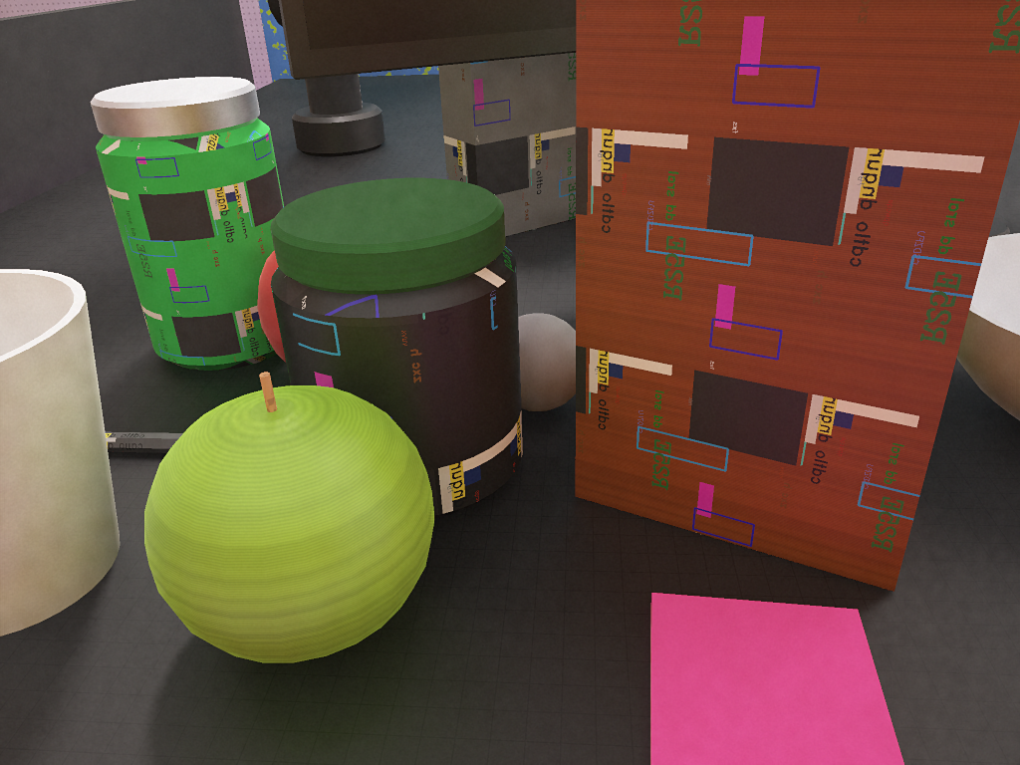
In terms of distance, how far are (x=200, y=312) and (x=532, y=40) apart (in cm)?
20.3

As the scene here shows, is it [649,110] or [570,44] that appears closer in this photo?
[649,110]

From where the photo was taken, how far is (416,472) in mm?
209

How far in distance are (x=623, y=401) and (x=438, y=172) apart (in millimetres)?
468

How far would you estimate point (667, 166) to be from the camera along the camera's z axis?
208 millimetres

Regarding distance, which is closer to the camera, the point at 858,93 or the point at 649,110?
the point at 858,93

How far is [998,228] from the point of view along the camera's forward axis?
0.468 metres

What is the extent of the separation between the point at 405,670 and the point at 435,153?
1.937 feet

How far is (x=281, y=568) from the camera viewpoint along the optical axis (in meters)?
0.181

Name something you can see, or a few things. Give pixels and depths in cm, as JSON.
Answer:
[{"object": "ball", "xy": [546, 362], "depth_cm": 30.3}]

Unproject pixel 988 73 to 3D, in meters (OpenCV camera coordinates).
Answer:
(0.100, -0.064, 0.165)

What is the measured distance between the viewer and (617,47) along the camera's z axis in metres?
0.200

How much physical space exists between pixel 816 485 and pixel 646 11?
0.136 m

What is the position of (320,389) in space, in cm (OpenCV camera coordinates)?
(-5.1, 0.2, 21.4)

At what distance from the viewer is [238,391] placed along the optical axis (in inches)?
13.87

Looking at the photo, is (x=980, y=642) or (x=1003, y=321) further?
(x=1003, y=321)

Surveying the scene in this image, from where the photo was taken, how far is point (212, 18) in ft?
3.504

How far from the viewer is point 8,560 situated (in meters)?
0.219
